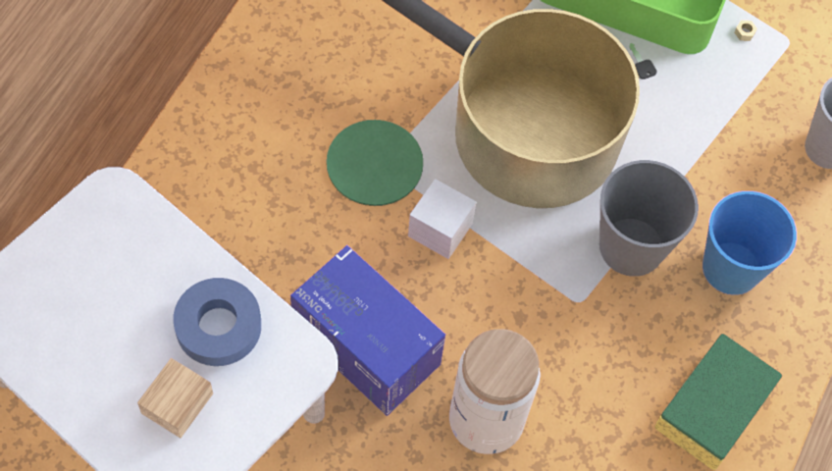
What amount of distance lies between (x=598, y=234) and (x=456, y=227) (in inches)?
5.84

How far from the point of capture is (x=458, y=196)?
1.37 m

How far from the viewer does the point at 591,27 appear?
1409mm

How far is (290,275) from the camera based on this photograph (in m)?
1.38

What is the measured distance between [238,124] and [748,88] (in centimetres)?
51.8

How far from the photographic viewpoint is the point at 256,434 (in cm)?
115.9

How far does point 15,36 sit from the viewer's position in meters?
1.34

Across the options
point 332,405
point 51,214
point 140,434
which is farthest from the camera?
point 332,405

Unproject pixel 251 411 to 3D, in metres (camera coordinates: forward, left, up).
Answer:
(1.167, 0.131, -0.141)

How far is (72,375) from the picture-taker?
1174 millimetres

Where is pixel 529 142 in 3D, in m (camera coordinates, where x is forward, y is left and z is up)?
(1.446, -0.112, 0.092)

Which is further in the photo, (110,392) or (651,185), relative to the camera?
(651,185)

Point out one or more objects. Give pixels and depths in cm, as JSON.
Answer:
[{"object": "jar", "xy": [494, 391], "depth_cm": 118.5}, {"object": "key", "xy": [643, 65], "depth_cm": 149.4}]

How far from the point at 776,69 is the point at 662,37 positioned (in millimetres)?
122

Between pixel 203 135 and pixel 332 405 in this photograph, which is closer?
pixel 332 405

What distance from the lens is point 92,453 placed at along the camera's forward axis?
1.15 metres

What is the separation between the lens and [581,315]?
1.37m

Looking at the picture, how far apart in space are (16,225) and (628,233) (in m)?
0.63
